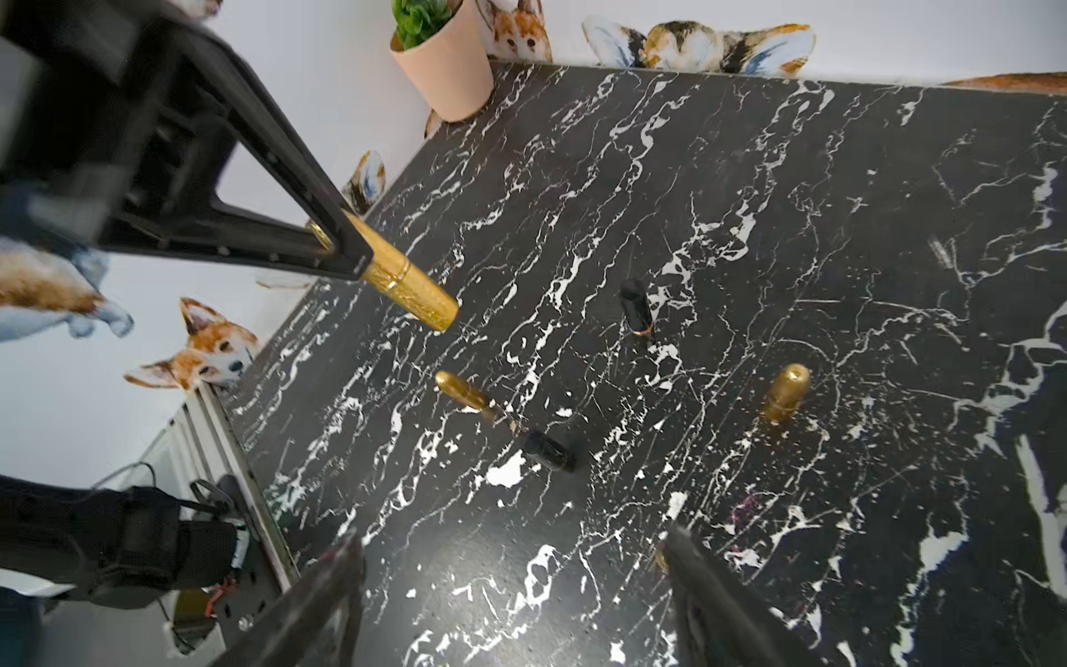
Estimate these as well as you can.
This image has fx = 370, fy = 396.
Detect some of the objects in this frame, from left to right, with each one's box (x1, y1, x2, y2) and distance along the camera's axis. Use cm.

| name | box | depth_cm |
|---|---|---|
| green potted plant | [391, 0, 493, 122] | 51.5 |
| gold cap | [435, 371, 489, 411] | 34.3 |
| gold cap | [763, 364, 810, 425] | 22.6 |

